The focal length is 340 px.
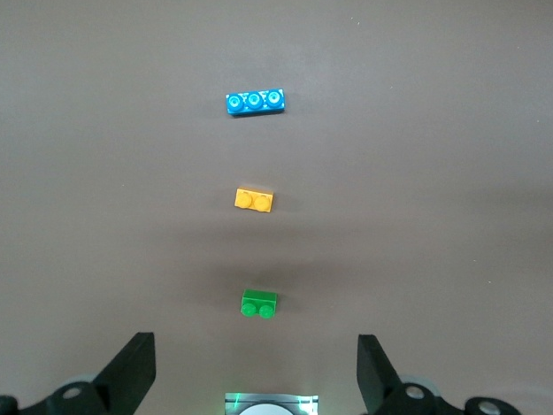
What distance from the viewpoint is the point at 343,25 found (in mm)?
569

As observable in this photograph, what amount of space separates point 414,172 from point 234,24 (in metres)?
0.40

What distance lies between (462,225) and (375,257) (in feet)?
0.56

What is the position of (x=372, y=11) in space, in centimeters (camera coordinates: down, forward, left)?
(-32.4, 56.3, -15.8)

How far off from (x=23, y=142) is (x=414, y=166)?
70.5cm

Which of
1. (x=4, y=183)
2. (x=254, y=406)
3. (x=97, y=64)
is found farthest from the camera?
(x=254, y=406)

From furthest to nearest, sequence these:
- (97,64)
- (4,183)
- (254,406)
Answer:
(254,406) → (4,183) → (97,64)

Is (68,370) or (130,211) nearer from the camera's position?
(130,211)

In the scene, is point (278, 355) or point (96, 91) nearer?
point (96, 91)

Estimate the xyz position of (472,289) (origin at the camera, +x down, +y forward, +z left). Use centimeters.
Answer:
(16.0, 65.8, -38.3)

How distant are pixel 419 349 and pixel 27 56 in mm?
907

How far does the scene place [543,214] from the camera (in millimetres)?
625

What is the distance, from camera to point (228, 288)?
0.67 m

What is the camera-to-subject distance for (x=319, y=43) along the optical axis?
1.886ft

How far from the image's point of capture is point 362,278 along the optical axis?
65.7 cm

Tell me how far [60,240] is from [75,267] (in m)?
0.06

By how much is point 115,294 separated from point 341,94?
571 millimetres

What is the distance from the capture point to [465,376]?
696 mm

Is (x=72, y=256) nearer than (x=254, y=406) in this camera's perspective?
Yes

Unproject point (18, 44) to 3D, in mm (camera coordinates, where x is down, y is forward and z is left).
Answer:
(-276, 585, 437)

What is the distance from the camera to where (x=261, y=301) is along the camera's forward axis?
2.057ft

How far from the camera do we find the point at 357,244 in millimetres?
643

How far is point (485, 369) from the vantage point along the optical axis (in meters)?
0.69
